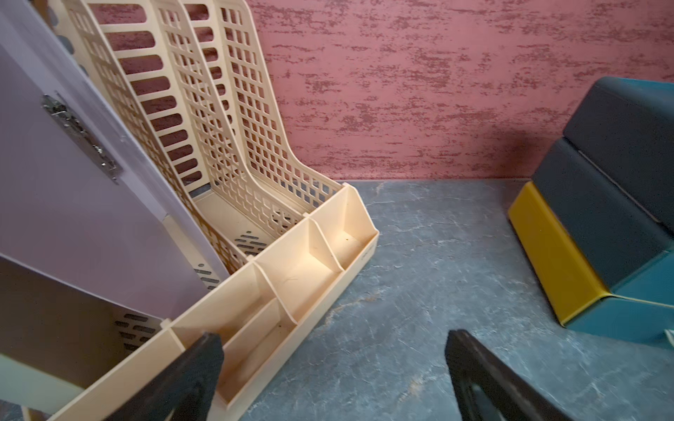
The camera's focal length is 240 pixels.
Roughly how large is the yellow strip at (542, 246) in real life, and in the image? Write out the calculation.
Physical size ≈ 18.8 cm
Edges: (512, 204), (585, 308)
Size in the image = √((585 − 512)² + (308 − 204)²) = 127 px
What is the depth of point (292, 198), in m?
0.44
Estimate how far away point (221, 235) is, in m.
0.26
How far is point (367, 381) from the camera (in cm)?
24.8
